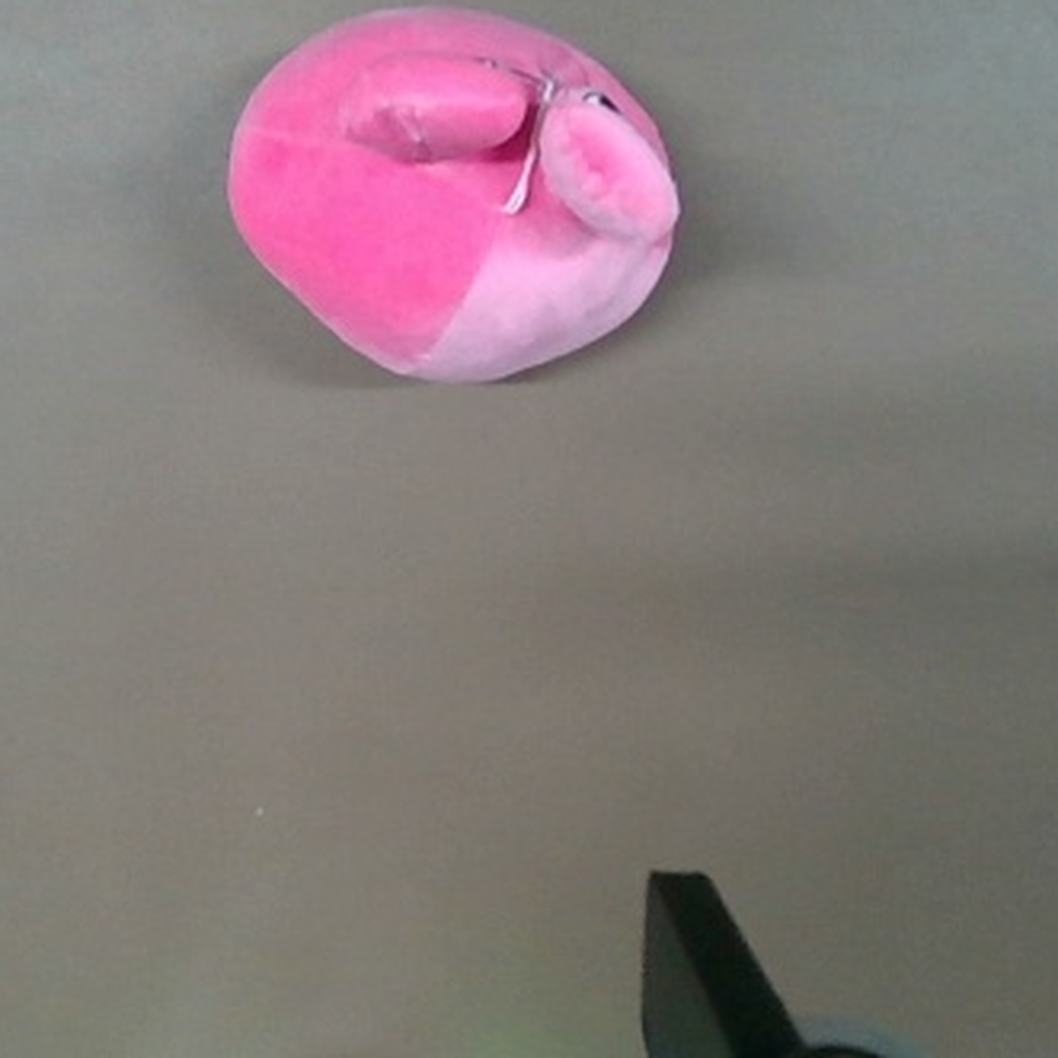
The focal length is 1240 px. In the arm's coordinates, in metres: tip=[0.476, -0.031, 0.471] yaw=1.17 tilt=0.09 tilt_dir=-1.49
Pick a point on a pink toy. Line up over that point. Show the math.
Pink toy: pixel (455, 190)
Where the gripper would land: (414, 486)
Error right in the image ~ 0.023 m
Error up in the image ~ 0.130 m
Image right, in the arm's axes = (cos(yaw), sin(yaw)) = (cos(1.17), sin(1.17)) = (0.390, 0.921)
Image up, in the arm's axes = (-sin(yaw), cos(yaw)) = (-0.921, 0.390)
Move = error right * image right + error up * image up = 0.023 * (0.390, 0.921) + 0.130 * (-0.921, 0.390) = (-0.111, 0.072) m
Goal = tip + move = (0.476, -0.031) + (-0.111, 0.072) = (0.365, 0.041) m
Distance to move = sqrt((-0.111)**2 + 0.072**2) = 0.132 m
Already lined up (within 0.02 m)? 0.132 >= 0.02, so no
